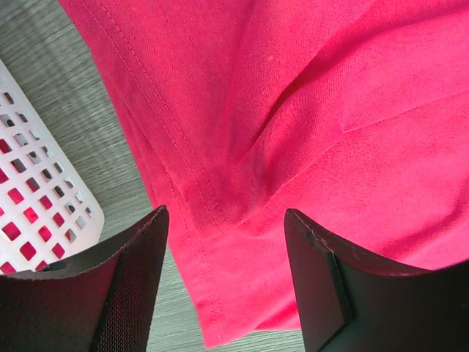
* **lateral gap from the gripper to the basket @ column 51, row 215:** Left by 8.7 cm.
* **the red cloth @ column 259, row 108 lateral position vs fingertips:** Right by 1.6 cm.
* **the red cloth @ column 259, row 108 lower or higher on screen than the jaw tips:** Higher.
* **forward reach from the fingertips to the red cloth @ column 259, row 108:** 4.0 cm.
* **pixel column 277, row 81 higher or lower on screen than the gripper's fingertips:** Higher.
